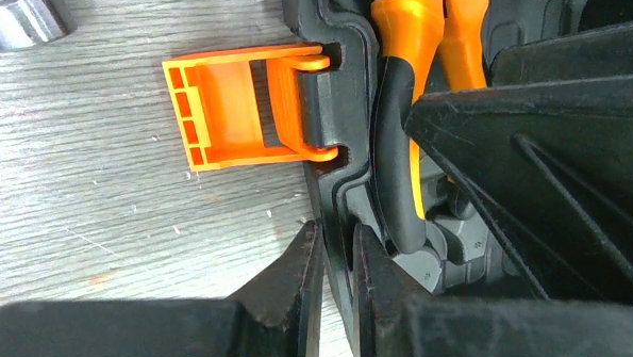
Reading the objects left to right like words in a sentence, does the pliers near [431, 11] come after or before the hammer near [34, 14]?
after
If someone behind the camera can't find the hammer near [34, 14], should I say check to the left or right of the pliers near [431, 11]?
left
